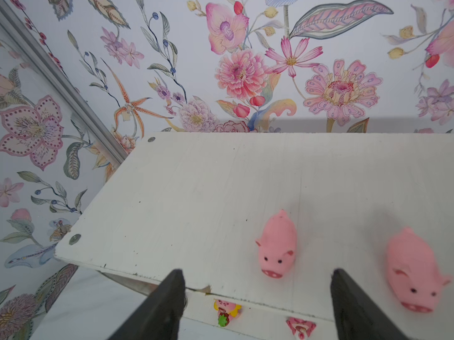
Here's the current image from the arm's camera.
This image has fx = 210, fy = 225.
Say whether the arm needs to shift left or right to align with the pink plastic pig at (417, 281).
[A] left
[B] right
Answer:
B
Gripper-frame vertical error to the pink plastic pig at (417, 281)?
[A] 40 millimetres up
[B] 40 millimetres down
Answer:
B
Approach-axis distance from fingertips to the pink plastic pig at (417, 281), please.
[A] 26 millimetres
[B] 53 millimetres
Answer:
A
